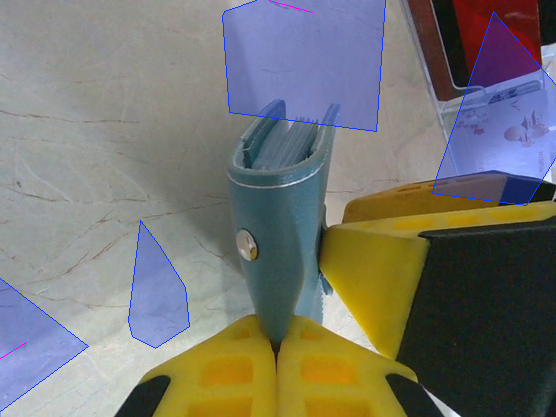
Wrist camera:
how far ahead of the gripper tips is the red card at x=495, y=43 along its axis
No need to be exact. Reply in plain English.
15 centimetres along the approach axis.
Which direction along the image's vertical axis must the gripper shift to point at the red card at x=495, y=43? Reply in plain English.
Camera frame says up.
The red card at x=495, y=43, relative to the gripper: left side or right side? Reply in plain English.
From what I can see, right.
